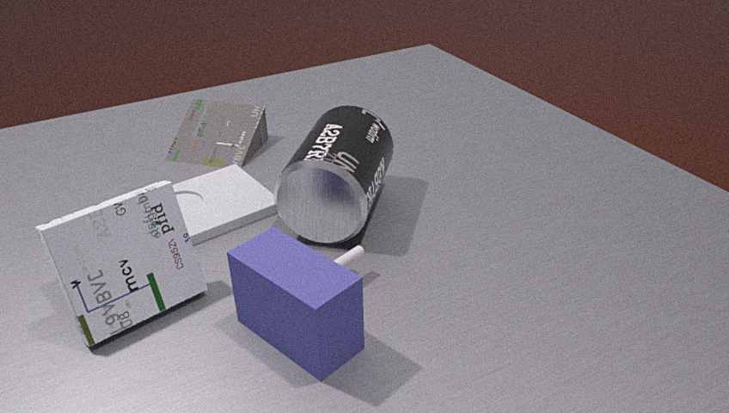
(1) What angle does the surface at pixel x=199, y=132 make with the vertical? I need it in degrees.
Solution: 61
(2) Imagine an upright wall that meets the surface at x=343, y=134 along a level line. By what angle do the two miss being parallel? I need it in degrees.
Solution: 78
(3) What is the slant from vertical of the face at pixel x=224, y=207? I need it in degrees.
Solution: 90
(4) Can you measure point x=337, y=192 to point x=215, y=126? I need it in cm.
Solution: 22.5
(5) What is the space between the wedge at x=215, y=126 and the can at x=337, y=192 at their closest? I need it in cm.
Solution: 7.9
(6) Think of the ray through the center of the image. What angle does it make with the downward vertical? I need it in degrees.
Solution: 58
